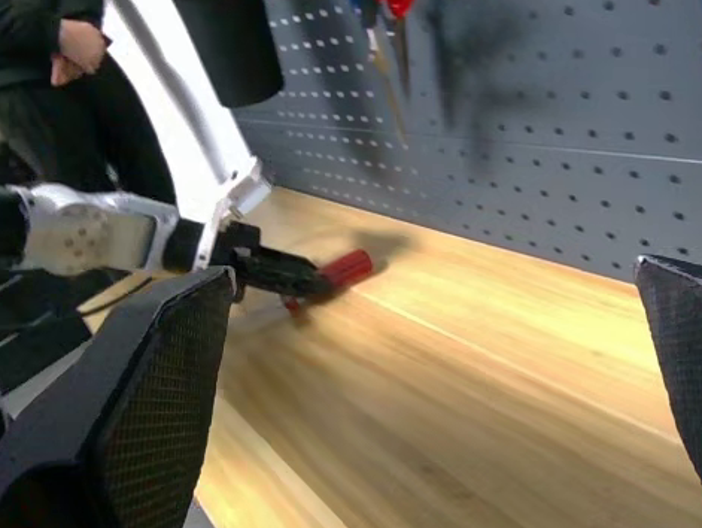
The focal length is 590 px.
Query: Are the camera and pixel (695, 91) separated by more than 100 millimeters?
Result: yes
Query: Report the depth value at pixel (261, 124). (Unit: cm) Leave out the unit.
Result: 74.2
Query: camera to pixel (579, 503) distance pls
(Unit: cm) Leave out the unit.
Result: 27.8
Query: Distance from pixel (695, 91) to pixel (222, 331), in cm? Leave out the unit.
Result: 28.2
